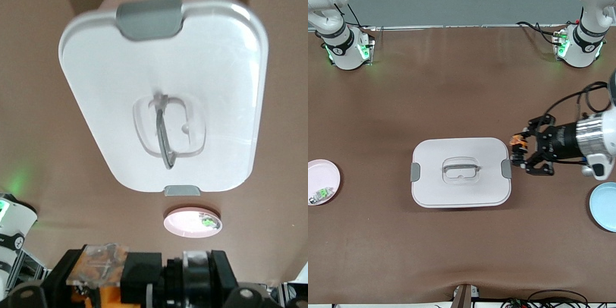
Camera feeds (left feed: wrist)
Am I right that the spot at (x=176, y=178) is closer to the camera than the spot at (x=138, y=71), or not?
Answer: Nope.
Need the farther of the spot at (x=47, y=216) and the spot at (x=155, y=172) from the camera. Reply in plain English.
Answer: Of the spot at (x=47, y=216) and the spot at (x=155, y=172), the one farther from the camera is the spot at (x=47, y=216).
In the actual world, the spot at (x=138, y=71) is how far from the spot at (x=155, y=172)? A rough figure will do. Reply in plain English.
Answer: Measured point to point, the spot at (x=138, y=71) and the spot at (x=155, y=172) are 20 cm apart.
